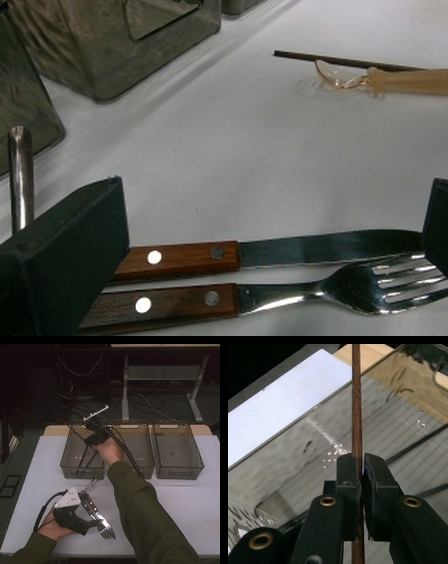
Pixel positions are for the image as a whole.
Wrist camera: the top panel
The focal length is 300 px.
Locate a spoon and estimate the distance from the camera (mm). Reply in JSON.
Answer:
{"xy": [399, 78], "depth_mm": 229}

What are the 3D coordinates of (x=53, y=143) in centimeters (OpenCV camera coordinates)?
(-10.2, -1.5, 19.1)

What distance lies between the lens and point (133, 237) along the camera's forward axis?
0.152 m

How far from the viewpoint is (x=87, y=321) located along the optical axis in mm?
118

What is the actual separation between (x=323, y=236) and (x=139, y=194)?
0.100 metres

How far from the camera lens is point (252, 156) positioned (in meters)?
0.189

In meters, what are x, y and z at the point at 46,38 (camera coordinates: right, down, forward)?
(-0.110, -0.081, 0.198)

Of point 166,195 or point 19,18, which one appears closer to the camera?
point 166,195

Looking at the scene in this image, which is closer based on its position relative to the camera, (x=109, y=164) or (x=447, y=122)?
(x=109, y=164)

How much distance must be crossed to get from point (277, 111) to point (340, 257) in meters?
0.116

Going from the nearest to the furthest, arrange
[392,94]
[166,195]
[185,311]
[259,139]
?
1. [185,311]
2. [166,195]
3. [259,139]
4. [392,94]

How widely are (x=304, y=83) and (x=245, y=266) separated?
165 millimetres

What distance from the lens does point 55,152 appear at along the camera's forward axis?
0.189 meters

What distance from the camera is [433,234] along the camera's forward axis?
0.078 m

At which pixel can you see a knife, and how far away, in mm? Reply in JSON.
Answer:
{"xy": [266, 251], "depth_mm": 141}

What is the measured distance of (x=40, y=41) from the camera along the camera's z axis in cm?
20.5

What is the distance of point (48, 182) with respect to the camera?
0.568 ft

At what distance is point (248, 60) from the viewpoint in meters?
0.262

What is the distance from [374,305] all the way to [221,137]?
0.415 feet
